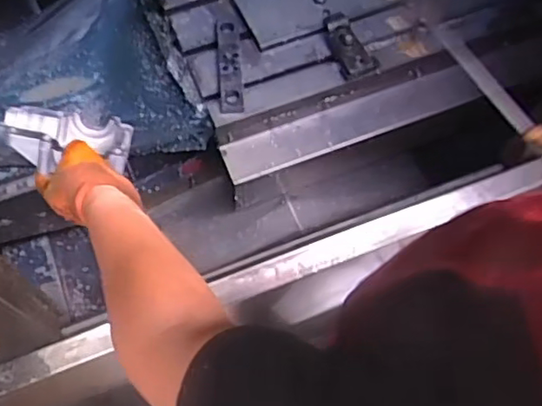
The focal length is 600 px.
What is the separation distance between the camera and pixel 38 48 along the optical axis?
1251 millimetres

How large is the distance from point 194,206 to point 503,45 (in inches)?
28.11

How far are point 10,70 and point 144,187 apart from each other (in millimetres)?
373

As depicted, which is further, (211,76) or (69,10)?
(69,10)

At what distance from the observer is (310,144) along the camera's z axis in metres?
1.12

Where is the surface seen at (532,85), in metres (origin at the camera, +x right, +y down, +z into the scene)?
(0.507, -0.228, 1.171)

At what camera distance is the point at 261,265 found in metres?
0.96

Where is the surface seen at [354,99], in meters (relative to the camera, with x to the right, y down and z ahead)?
(0.158, -0.196, 1.131)

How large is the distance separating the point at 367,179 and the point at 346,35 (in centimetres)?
32.5

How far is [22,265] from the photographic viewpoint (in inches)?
54.36

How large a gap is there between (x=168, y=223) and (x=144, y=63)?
0.35 meters

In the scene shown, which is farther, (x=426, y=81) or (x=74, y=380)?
(x=426, y=81)

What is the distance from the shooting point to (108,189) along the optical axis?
0.60m

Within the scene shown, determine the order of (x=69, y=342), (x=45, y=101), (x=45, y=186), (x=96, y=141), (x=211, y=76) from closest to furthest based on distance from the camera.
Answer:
(x=45, y=186), (x=96, y=141), (x=69, y=342), (x=211, y=76), (x=45, y=101)

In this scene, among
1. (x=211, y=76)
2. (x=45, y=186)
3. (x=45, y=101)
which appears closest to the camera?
(x=45, y=186)

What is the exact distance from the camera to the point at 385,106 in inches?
45.28

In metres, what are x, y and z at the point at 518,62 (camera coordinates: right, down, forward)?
(0.479, -0.274, 1.171)

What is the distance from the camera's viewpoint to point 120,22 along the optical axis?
1.27 meters

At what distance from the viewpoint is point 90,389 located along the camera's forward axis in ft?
3.50

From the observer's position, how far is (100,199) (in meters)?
0.59

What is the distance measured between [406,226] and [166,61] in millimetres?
562

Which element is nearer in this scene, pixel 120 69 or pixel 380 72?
pixel 380 72

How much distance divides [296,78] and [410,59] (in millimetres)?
211
